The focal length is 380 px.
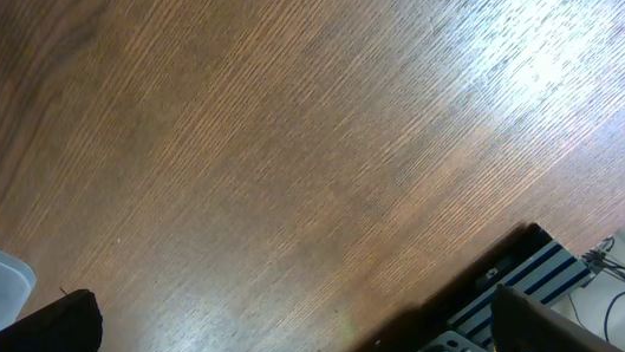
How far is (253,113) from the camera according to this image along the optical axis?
237mm

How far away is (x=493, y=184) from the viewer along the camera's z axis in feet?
0.932

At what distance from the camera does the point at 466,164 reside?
0.273 m

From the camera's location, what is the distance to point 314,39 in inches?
8.71

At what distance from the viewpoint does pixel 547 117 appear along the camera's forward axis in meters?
0.263

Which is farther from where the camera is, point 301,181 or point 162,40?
point 301,181

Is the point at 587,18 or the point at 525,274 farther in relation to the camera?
the point at 525,274

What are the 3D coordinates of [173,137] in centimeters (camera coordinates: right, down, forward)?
(-8.9, -2.4, 23.8)

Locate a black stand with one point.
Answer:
[522,291]

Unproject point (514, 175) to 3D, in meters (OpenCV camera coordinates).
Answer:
(0.142, -0.001, 0.282)

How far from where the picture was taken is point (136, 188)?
251mm

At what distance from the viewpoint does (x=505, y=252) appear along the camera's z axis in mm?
314

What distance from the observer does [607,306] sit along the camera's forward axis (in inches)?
48.90

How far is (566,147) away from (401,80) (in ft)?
0.432

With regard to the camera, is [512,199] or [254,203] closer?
[254,203]

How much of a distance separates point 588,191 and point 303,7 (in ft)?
0.814

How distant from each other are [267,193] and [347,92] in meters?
0.087

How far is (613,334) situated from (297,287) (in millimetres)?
1431
